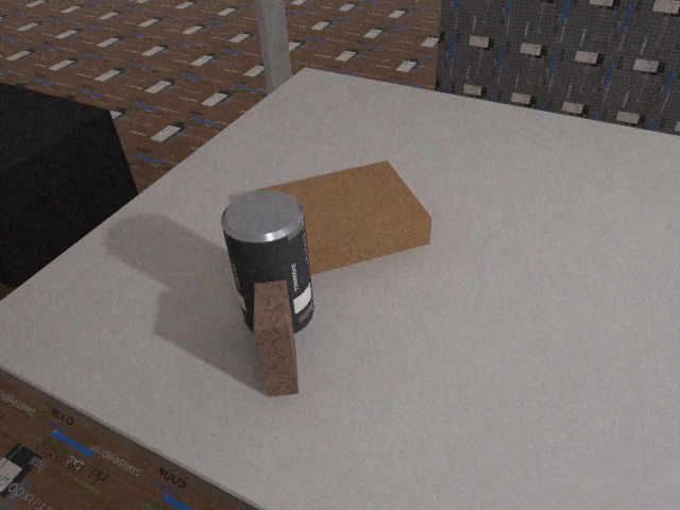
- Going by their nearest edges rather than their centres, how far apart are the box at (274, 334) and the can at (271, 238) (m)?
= 0.010
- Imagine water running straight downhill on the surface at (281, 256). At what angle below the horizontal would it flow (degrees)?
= 90
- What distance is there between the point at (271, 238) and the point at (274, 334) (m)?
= 0.072
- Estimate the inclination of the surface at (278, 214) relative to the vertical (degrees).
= 90
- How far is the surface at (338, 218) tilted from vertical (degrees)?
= 90
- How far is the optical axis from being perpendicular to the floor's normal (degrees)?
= 42
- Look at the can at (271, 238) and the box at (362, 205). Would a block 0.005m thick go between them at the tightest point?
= Yes.
